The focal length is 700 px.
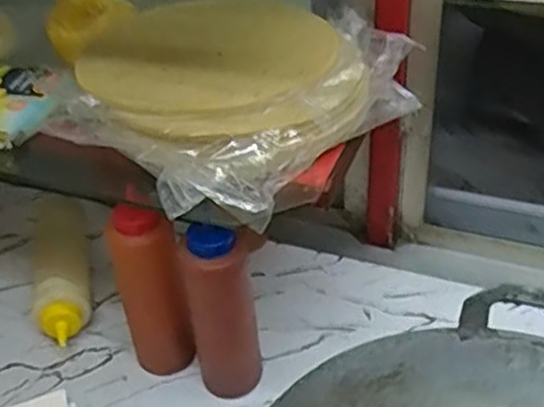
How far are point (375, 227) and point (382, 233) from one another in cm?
1.1

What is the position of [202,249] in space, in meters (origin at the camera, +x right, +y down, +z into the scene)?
(-0.056, 0.037, 0.562)

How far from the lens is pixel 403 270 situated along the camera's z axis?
797 millimetres

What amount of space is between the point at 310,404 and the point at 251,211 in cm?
14.4

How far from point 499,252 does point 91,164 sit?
45.8 centimetres

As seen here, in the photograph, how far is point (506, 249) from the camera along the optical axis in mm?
773

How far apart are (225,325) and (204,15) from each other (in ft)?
0.90

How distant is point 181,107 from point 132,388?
31.7cm

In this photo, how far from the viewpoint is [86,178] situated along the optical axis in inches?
21.84

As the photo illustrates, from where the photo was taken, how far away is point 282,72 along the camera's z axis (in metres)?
0.53

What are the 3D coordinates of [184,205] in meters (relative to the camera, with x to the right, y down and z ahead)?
(-0.060, 0.001, 0.474)

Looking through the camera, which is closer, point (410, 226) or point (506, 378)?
point (506, 378)

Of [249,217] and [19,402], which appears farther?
[19,402]

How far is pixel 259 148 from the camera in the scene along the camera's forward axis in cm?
48.1

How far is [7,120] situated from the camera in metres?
0.54

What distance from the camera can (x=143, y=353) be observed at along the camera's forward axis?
0.69 meters

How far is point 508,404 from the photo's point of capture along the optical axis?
493 millimetres

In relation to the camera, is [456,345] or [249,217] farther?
[456,345]

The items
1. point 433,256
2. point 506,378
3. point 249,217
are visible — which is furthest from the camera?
point 433,256

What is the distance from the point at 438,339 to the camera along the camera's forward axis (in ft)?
1.72

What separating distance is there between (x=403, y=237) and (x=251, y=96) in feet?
1.24

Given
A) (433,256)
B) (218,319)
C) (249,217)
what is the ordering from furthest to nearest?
1. (433,256)
2. (218,319)
3. (249,217)

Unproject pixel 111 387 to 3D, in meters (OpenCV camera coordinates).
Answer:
(-0.157, 0.180, 0.683)
